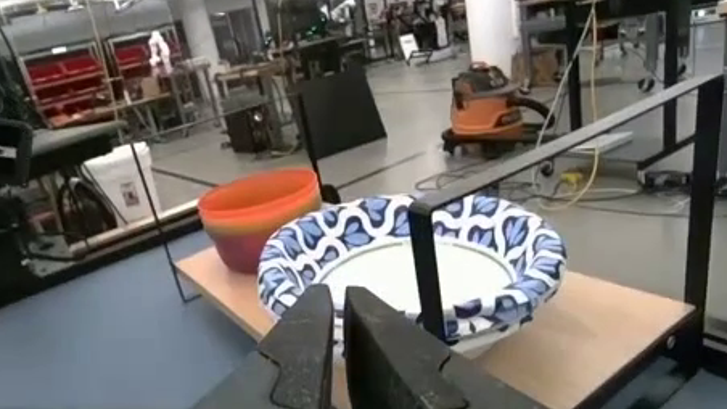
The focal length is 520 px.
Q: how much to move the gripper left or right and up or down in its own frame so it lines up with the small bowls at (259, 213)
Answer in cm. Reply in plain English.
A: Move the gripper 3.9 cm to the left and 11.1 cm down.
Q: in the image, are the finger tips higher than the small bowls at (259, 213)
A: No.
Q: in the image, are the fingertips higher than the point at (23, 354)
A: Yes.
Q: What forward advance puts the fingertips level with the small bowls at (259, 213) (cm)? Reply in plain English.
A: About 36.1 cm along the axis.
